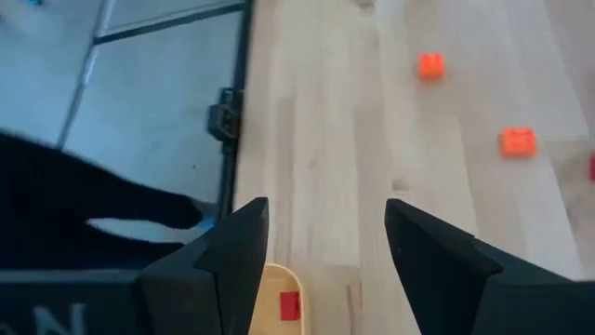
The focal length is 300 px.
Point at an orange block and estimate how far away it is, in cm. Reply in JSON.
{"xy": [517, 136], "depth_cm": 36.8}
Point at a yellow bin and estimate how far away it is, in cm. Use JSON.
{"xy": [280, 280], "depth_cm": 40.0}
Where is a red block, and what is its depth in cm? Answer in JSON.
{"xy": [290, 297], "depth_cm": 36.7}
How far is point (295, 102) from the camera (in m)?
0.501
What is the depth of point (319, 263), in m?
0.399
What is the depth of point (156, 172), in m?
1.542
